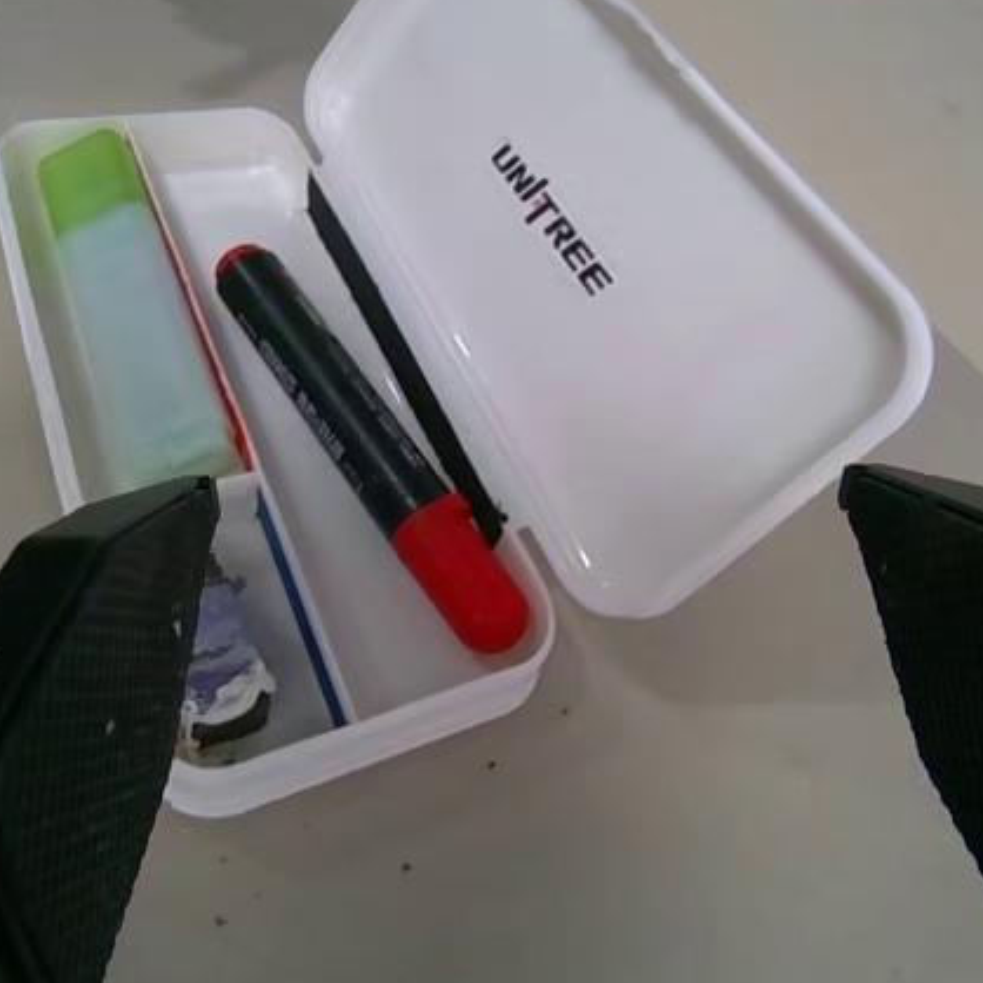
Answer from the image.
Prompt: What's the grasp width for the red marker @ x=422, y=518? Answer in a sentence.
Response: I'd put it at 0.016 m.

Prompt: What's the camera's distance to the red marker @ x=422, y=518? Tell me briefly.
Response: Around 0.191 m.

